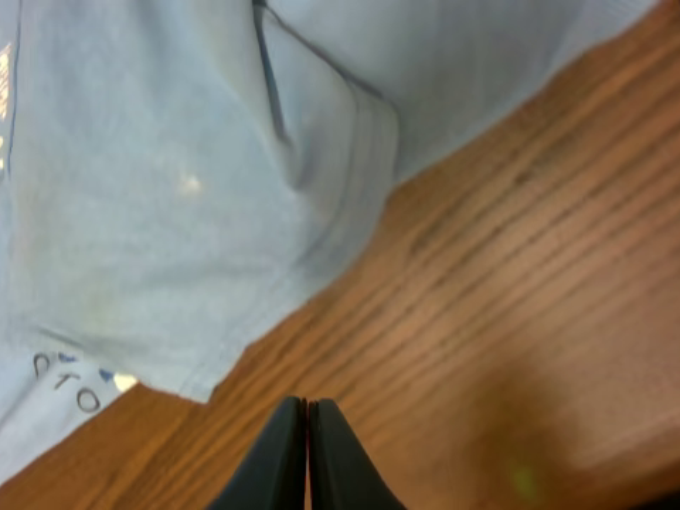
Question: How far from the camera would you say the spot at (478, 47) is? Roughly is fine.
Answer: 15 cm.

Question: I want to know how far the spot at (607, 356) is from the camera. Roughly is fine.
Answer: 21 cm.

Question: the camera and the spot at (10, 424) less than 10 cm apart?
Answer: No.

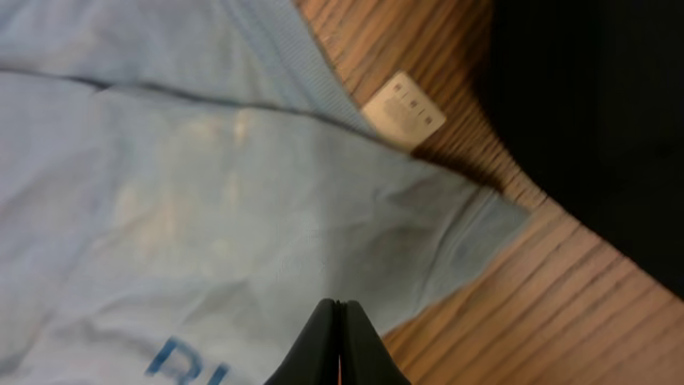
Question: How far from the camera would you say the spot at (253, 322) is? Roughly is fine.
Answer: 18 cm.

Question: I want to know how far the spot at (426, 293) is from the camera. Roughly is fine.
Answer: 16 cm.

Question: the camera and the spot at (283, 22) less than 30 cm apart?
Answer: Yes.

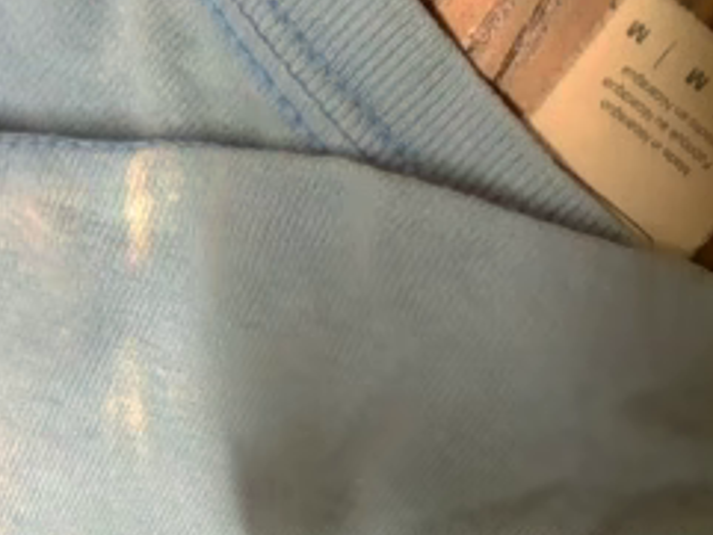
Question: How far from the camera would you say the spot at (128, 492) is? Roughly is fine.
Answer: 15 cm.

Question: I want to know how far the spot at (483, 270) is from the camera. Roughly is fine.
Answer: 12 cm.

Question: the camera and the spot at (110, 214) less than 8 cm apart?
Answer: No.

